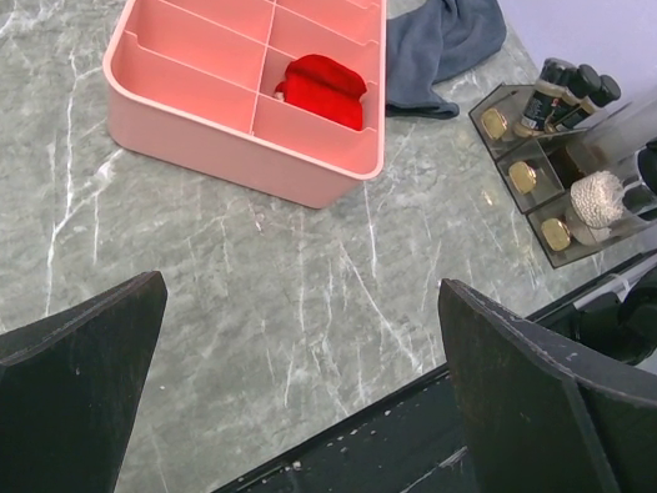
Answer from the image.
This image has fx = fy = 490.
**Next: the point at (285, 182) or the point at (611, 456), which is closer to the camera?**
point at (611, 456)

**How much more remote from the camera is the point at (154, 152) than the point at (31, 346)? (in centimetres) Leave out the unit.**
32.3

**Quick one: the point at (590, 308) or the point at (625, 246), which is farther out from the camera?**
point at (625, 246)

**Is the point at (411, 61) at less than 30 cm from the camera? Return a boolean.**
False

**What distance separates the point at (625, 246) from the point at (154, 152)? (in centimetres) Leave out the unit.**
66.8

